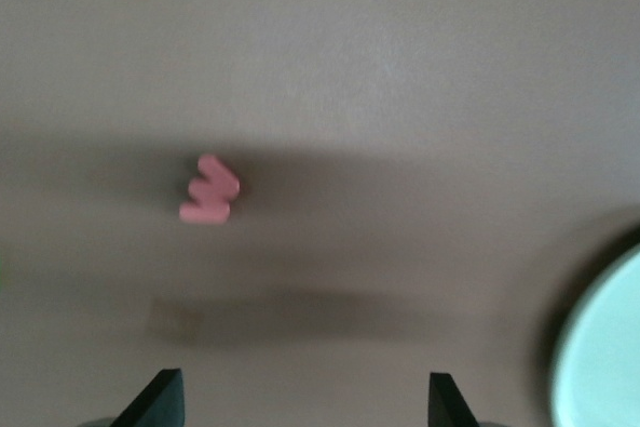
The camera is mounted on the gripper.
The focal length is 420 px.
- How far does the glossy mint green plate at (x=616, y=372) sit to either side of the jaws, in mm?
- right: 190 millimeters
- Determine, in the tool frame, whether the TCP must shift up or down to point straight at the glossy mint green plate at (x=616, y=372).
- down
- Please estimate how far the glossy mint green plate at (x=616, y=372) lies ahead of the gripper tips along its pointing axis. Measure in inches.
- 3.7 inches
